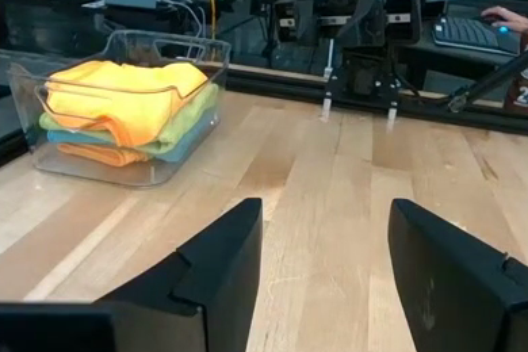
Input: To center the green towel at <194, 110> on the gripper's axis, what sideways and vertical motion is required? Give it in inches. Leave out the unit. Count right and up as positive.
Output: -5, -3
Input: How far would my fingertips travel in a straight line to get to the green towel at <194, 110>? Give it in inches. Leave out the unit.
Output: 17
